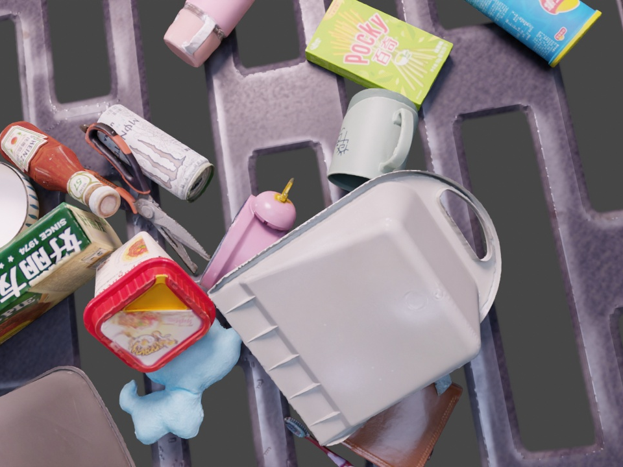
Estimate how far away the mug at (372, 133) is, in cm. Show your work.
Edge pixels: (381, 88), (351, 191)
Physical size ≈ 12.0 cm
Size in the image = √((381 - 351)² + (191 - 88)²) = 107 px
Focal length ≈ 600 px
Depth = focal length · physical size / size in the image = 600 · 12.0 / 107 = 67.3 cm
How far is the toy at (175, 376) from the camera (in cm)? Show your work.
Edge pixels: (132, 422), (241, 344)
Physical size ≈ 15.6 cm
Size in the image = √((241 - 132)² + (422 - 344)²) = 134 px
Depth = focal length · physical size / size in the image = 600 · 15.6 / 134 = 69.9 cm
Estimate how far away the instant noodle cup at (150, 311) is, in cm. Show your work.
Edge pixels: (100, 264), (184, 350)
Physical size ≈ 13.4 cm
Size in the image = √((184 - 100)² + (350 - 264)²) = 120 px
Depth = focal length · physical size / size in the image = 600 · 13.4 / 120 = 67.0 cm
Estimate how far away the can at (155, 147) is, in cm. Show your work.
Edge pixels: (100, 116), (206, 187)
Physical size ≈ 15.6 cm
Size in the image = √((206 - 100)² + (187 - 116)²) = 128 px
Depth = focal length · physical size / size in the image = 600 · 15.6 / 128 = 73.1 cm
